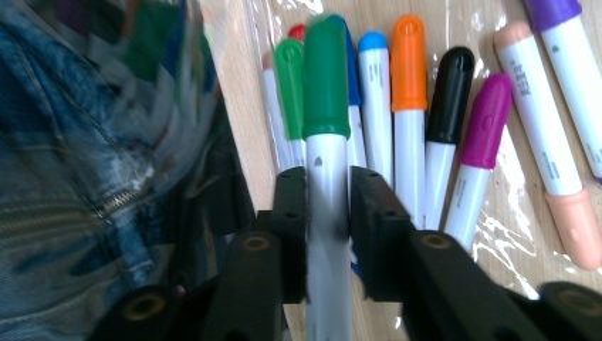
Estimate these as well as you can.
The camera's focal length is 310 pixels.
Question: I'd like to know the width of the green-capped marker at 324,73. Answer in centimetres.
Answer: 1.6 centimetres

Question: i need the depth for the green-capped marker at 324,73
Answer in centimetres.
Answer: 11.8 centimetres

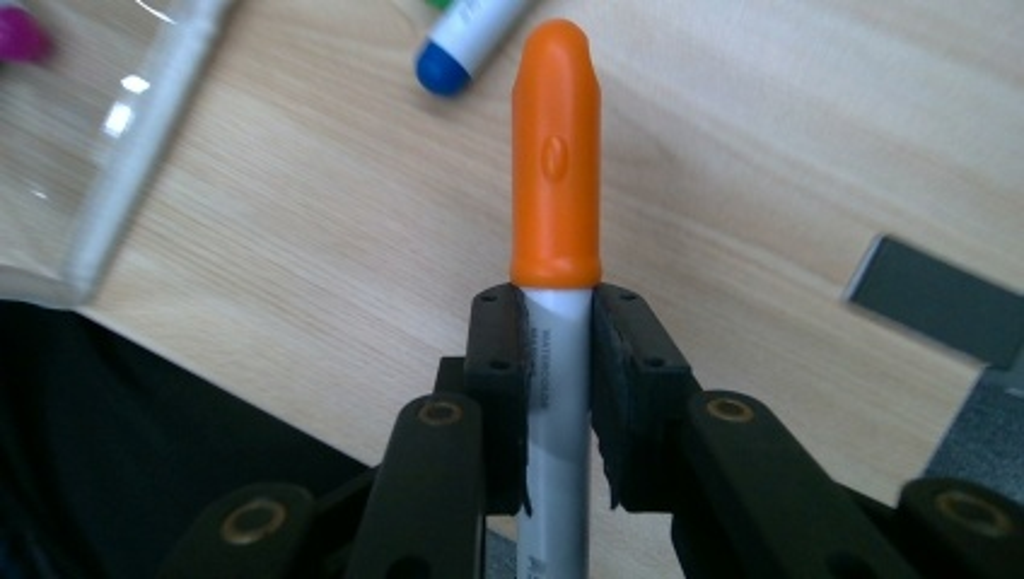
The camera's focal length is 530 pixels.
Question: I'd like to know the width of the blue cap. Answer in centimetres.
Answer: 1.3 centimetres

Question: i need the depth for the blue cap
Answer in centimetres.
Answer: 13.7 centimetres

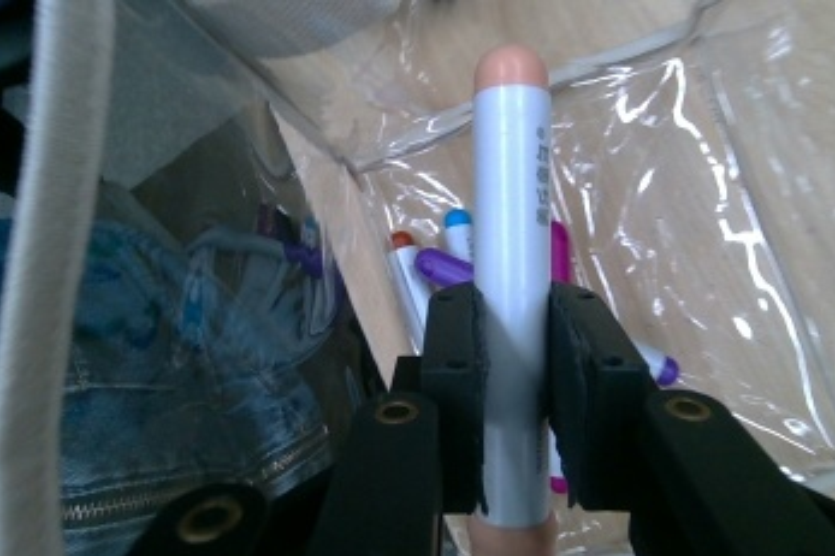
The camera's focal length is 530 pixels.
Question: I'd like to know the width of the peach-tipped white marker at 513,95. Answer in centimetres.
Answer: 1.4 centimetres

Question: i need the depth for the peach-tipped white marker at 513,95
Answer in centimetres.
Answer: 10.2 centimetres

